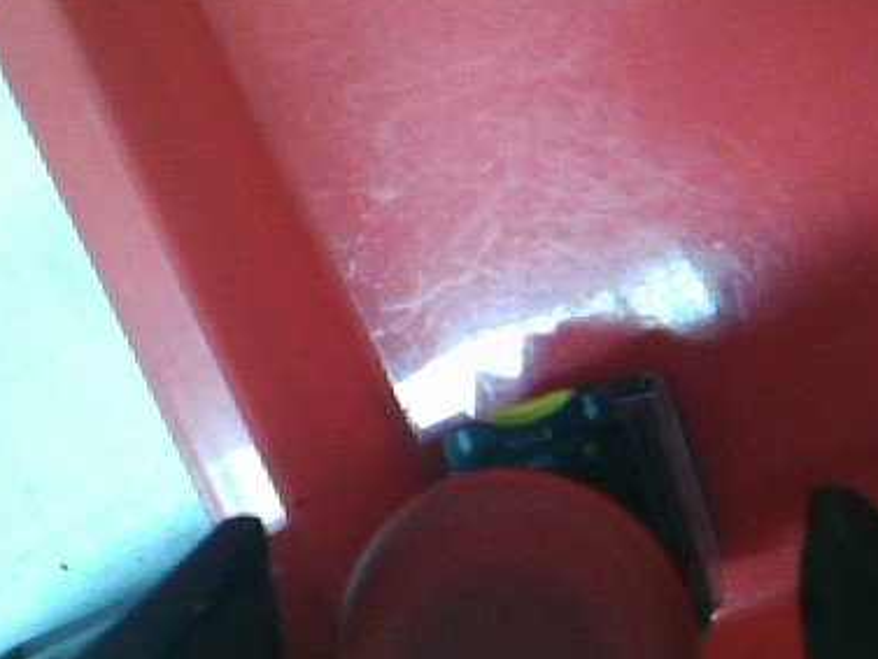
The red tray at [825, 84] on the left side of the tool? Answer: No
